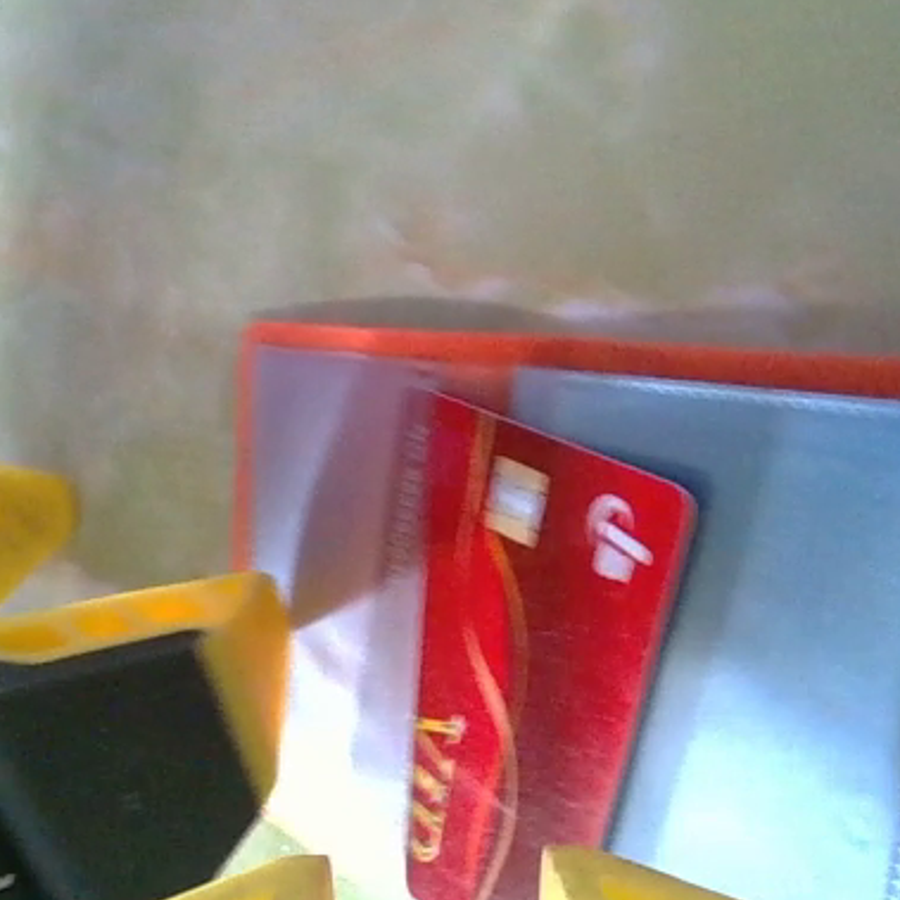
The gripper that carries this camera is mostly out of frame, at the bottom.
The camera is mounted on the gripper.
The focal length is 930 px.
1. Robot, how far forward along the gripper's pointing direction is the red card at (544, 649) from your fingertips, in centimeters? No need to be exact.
approximately 5 centimeters
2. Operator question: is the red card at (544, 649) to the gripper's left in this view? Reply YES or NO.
NO
